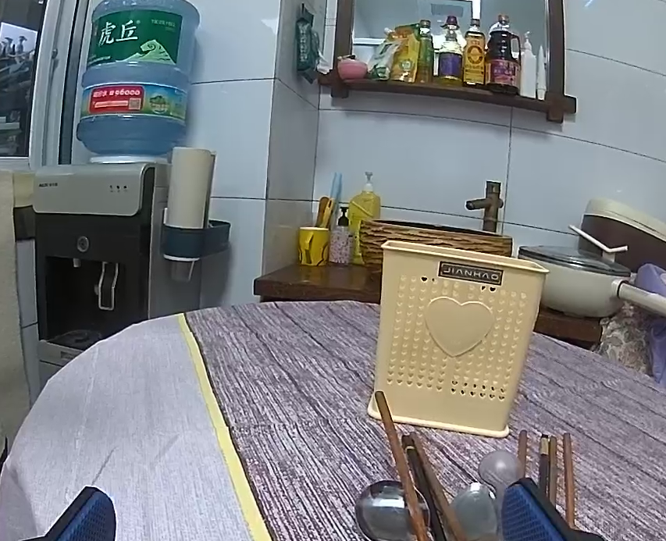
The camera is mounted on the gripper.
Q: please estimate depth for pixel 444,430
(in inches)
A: 15.7 inches
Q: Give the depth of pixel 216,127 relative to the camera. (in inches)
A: 43.8 inches
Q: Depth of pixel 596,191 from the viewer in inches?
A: 51.1 inches
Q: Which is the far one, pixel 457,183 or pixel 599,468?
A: pixel 457,183
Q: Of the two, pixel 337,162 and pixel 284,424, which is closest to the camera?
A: pixel 284,424
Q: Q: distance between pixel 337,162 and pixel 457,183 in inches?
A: 14.4 inches
